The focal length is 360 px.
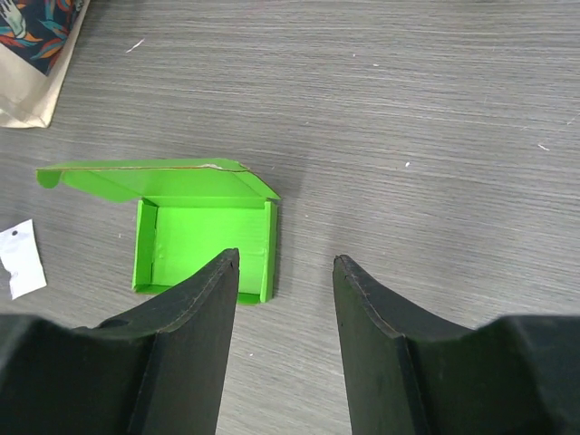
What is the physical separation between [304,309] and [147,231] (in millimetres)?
161

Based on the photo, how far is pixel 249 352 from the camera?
301 millimetres

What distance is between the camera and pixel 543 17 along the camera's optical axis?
0.875 feet

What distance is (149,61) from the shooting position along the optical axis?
14.47 inches

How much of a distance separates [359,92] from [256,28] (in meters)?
0.123

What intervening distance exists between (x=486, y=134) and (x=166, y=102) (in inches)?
11.52

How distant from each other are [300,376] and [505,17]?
0.327 meters

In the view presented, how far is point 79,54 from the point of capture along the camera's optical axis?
0.397 meters

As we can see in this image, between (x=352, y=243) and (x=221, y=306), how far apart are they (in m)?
0.188

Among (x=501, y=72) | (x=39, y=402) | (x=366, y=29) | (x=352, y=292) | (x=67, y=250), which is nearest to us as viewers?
(x=39, y=402)

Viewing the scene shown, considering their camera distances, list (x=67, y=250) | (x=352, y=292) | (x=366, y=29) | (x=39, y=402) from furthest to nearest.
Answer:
1. (x=67, y=250)
2. (x=366, y=29)
3. (x=352, y=292)
4. (x=39, y=402)

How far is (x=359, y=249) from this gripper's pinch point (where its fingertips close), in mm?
147

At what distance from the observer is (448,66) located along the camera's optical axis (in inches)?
11.11

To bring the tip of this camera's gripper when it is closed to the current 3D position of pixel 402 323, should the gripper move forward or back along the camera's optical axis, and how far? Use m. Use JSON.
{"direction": "back", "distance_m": 0.074}

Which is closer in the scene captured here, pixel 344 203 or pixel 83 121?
pixel 344 203

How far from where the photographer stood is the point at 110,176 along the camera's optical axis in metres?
0.243

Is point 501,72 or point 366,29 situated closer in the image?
point 501,72

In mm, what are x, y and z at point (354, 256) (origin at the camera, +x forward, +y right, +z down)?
(285, 51, 31)

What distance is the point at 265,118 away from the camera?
0.322m

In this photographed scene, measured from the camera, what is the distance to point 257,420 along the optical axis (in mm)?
292

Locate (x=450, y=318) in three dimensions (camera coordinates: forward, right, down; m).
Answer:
(0.260, 0.118, 0.075)

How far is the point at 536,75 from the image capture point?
0.864ft

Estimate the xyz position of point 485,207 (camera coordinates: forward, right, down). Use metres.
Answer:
(0.263, 0.144, -0.007)

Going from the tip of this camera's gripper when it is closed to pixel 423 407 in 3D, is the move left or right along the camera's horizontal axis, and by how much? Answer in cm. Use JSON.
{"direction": "right", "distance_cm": 2.4}

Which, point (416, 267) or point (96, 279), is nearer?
point (416, 267)

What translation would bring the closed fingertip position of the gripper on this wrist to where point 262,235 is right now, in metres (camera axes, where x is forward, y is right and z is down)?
(0.159, -0.022, -0.002)

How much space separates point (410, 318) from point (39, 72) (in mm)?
445
